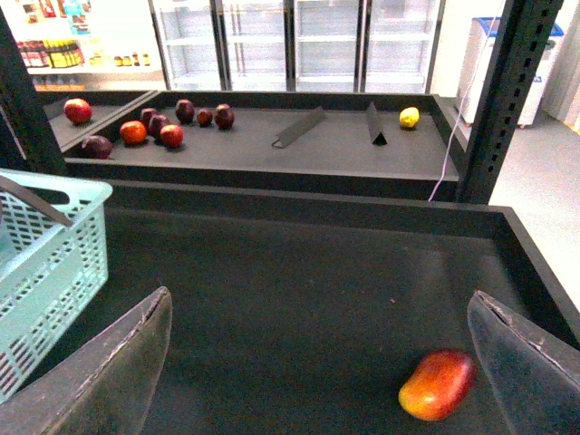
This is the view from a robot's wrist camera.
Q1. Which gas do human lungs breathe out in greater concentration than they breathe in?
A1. Human lungs breathe out a greater concentration of carbon dioxide.

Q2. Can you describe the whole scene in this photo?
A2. A black display stand in what looks like a shop holds a red-and-yellow fruit on its near surface, with more fruits, mostly dark red, on a raised shelf behind. A pale green basket is at the left, and white shelving stands in the background. Two dark gripper fingers reach in from the lower corners.

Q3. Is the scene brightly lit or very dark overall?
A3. Brightly lit

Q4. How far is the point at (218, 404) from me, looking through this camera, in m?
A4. Looks like 0.485 meters.

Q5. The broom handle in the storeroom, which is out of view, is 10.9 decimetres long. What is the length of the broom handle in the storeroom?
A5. The broom handle is 10.9 decimetres long.

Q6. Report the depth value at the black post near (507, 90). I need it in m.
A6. Around 0.646 meters.

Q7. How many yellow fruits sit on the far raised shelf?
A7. One

